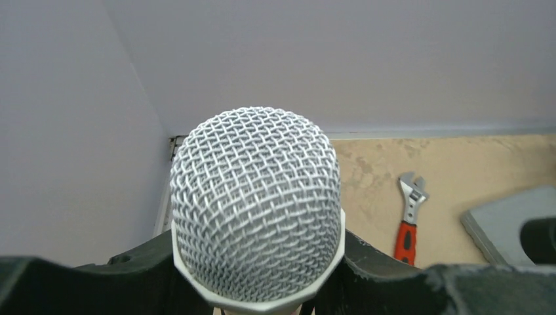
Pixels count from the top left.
Q: Find the distance between the white microphone @ column 255, row 203 and the camera.
A: about 6.3 cm
Q: I need the actual distance from the white microphone @ column 255, row 203 to the spot at pixel column 222, row 212, not the on-screen one.
A: about 0.8 cm
Q: Along the viewing direction, how far away is the spot at pixel column 222, row 212?
A: about 6.4 cm
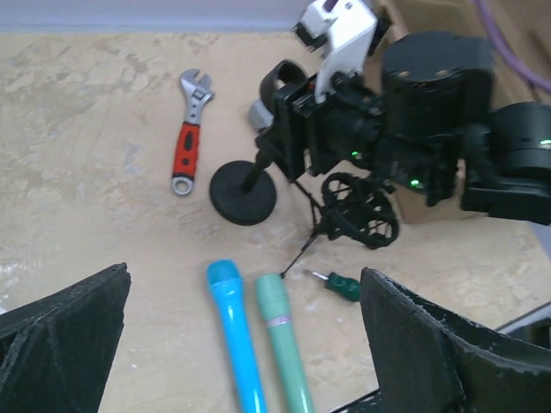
Q: Find the distance between the round-based stand @ column 243, row 191 and the camera.
A: about 59.6 cm
Q: I need the actual distance from the spot at pixel column 33, row 330 to the table @ column 249, row 274, not the on-screen one.
A: about 48.5 cm
Q: Along the viewing direction, how far away is the spot at pixel column 260, row 356?
A: about 51.5 cm
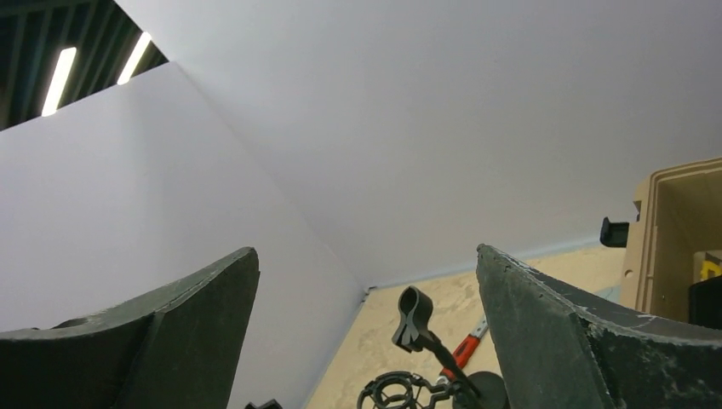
Q: Find the distance between the spot at pixel column 546, row 66 and the camera.
A: about 64.4 cm
Q: I need the actual distance from the wrench @ column 467, row 348 to the spot at pixel column 319, row 63, not the on-screen one.
A: about 69.6 cm
Q: Along the viewing direction, how far away is the spot at pixel column 266, row 194?
A: about 114.2 cm
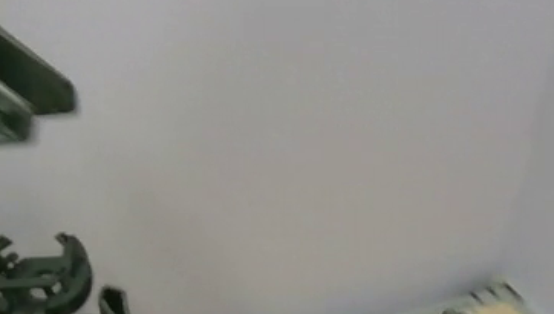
Q: Find the distance between the spot at pixel column 530, row 75 and the camera.
A: about 84.1 cm
Q: I need the actual distance from the spot at pixel column 2, row 176 to the open black stand clip @ column 39, row 281, not the on-screen one.
A: about 11.7 cm
Q: Along the viewing direction, how far away is the open black stand clip @ column 39, row 281?
A: about 60.0 cm
